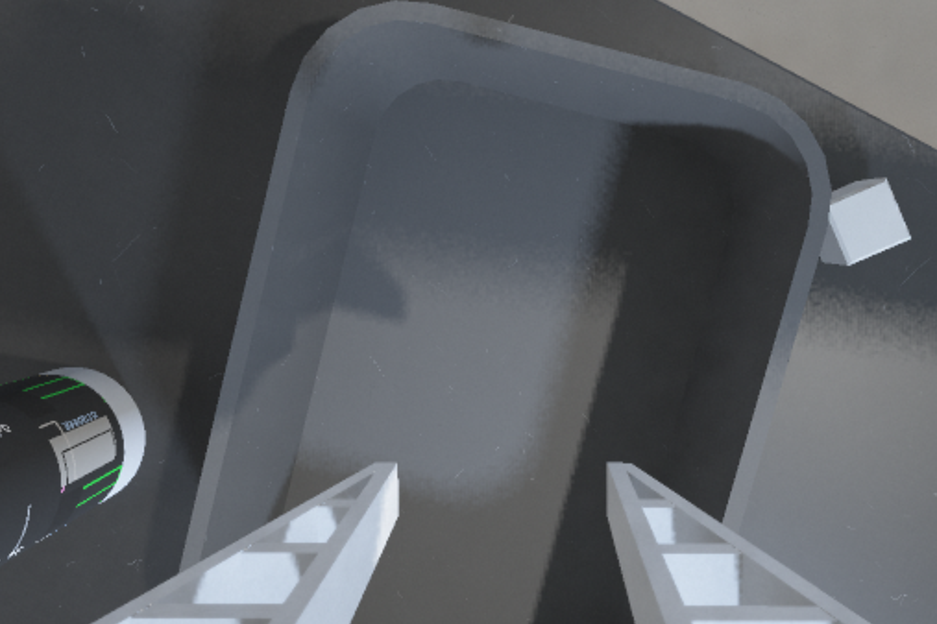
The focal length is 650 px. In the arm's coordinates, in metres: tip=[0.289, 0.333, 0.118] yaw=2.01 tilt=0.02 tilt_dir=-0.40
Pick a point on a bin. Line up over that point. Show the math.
Bin: pixel (511, 322)
Where the gripper would land: (522, 354)
Gap right in the picture: about -0.005 m
Gap up in the picture: about 0.015 m
Picture right, in the arm's axes = (cos(yaw), sin(yaw)) = (cos(2.01), sin(2.01)) = (-0.425, 0.905)
Picture up, in the arm's axes = (-sin(yaw), cos(yaw)) = (-0.905, -0.425)
Move = gap right * picture right + gap up * picture up = -0.005 * (-0.425, 0.905) + 0.015 * (-0.905, -0.425) = (-0.011, -0.011) m
New position = tip + move = (0.289, 0.333) + (-0.011, -0.011) = (0.278, 0.322) m
Distance to move = sqrt((-0.011)^2 + (-0.011)^2) = 0.016 m
Lined up to begin with (within 0.02 m)? 0.016 < 0.02, so yes
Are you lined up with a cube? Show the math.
Cube: pixel (862, 222)
Where the gripper would land: (522, 354)
Gap right in the picture: about 0.135 m
Gap up in the picture: about 0.058 m
Picture right, in the arm's axes = (cos(yaw), sin(yaw)) = (cos(2.01), sin(2.01)) = (-0.425, 0.905)
Picture up, in the arm's axes = (-sin(yaw), cos(yaw)) = (-0.905, -0.425)
Move = gap right * picture right + gap up * picture up = 0.135 * (-0.425, 0.905) + 0.058 * (-0.905, -0.425) = (-0.110, 0.098) m
New position = tip + move = (0.289, 0.333) + (-0.110, 0.098) = (0.179, 0.431) m
Distance to move = sqrt((-0.110)^2 + 0.098^2) = 0.147 m
Lined up (within 0.02 m)? 0.147 >= 0.02, so no
